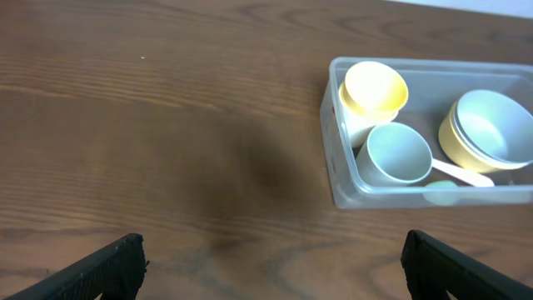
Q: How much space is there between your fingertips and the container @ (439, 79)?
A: The fingertips are 16.0 inches from the container @ (439, 79).
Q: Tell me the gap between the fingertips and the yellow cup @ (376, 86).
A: Around 11.8 inches to the yellow cup @ (376, 86).
